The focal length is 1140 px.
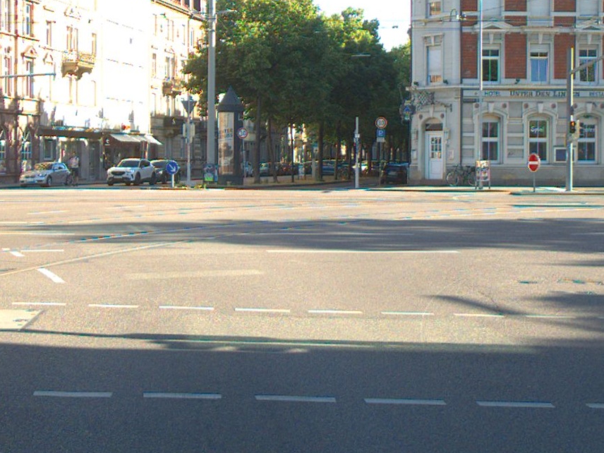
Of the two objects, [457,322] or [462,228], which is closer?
[457,322]

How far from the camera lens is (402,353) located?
8769 mm

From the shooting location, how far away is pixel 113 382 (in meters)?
7.42

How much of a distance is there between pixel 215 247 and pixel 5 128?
5702 cm

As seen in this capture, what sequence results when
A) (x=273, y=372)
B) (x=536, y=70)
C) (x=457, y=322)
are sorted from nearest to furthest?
1. (x=273, y=372)
2. (x=457, y=322)
3. (x=536, y=70)

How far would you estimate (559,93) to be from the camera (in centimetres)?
5851

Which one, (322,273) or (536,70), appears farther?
(536,70)

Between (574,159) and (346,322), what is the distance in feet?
166

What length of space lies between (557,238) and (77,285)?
10.3 metres

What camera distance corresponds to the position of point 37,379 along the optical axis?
7468 mm

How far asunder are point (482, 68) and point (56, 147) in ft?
99.9

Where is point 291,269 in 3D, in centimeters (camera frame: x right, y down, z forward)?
(-14, 51, 1434)

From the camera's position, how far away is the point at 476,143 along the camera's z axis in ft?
192

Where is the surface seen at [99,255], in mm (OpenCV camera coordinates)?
(-2788, 377, 15561)

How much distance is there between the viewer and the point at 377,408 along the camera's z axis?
6.98 metres

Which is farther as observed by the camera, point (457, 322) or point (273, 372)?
point (457, 322)

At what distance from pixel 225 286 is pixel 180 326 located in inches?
124

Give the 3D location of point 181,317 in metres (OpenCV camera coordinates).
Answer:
(-1.06, 0.76, 10.03)

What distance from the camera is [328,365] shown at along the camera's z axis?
26.8 feet

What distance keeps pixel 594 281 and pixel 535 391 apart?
6550 millimetres

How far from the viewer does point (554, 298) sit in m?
12.3

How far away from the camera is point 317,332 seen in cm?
954

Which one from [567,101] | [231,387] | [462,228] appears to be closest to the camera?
[231,387]
